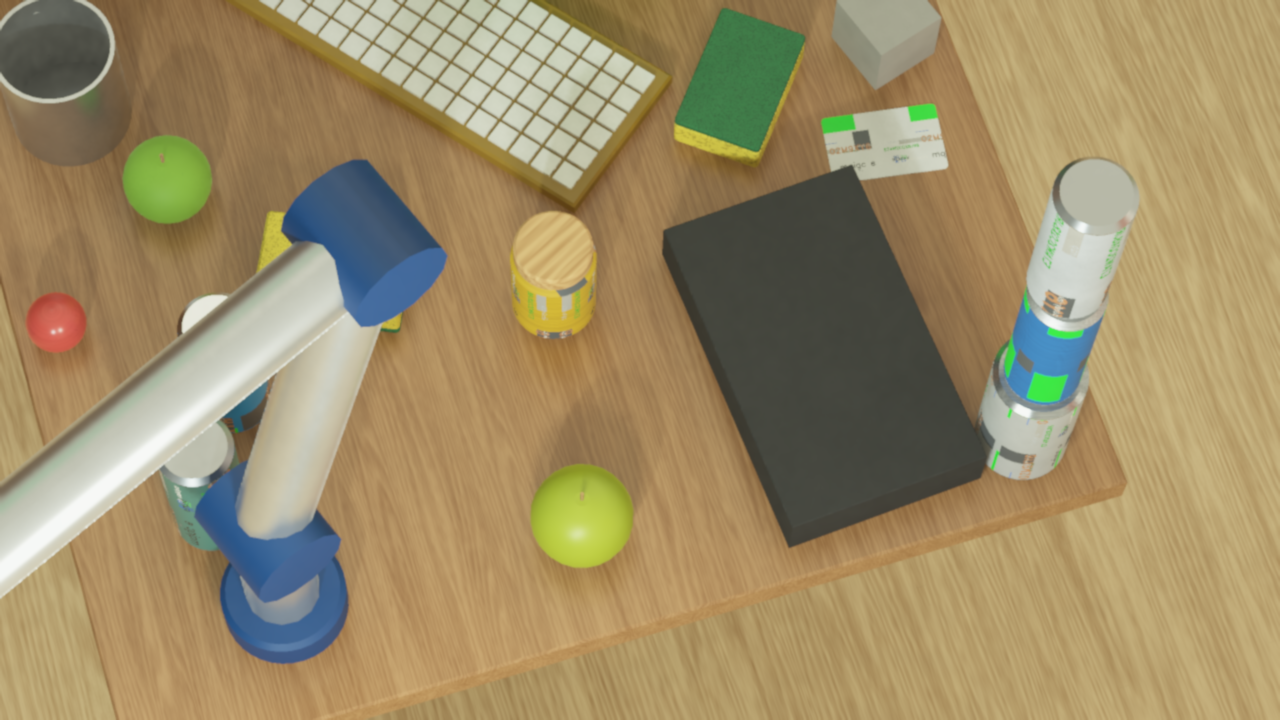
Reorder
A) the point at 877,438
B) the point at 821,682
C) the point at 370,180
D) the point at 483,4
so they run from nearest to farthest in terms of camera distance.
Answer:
the point at 370,180 < the point at 877,438 < the point at 483,4 < the point at 821,682

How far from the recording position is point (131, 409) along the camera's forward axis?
6.214ft

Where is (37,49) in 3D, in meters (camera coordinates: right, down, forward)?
(-0.440, -0.227, 2.463)

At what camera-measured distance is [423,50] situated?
2489 mm

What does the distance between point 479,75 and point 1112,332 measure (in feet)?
3.716

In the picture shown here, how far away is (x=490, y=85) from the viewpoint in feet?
8.143

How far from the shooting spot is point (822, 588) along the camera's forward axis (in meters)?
3.313

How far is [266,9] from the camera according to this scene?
250.4 cm

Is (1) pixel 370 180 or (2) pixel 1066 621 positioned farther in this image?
(2) pixel 1066 621

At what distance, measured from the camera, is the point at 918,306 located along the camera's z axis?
2434 mm

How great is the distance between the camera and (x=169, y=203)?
2405 mm

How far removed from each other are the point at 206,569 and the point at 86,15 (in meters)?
0.411

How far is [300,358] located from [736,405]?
455 millimetres

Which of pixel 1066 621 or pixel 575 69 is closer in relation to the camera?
pixel 575 69

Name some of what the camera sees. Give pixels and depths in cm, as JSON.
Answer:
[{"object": "can", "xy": [1049, 352], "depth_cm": 218.8}, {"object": "card", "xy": [886, 142], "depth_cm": 248.4}]

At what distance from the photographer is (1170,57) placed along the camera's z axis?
3.551 metres

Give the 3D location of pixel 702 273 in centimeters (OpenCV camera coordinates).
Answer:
(4.4, -6.1, 239.4)

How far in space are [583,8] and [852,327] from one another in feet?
1.117
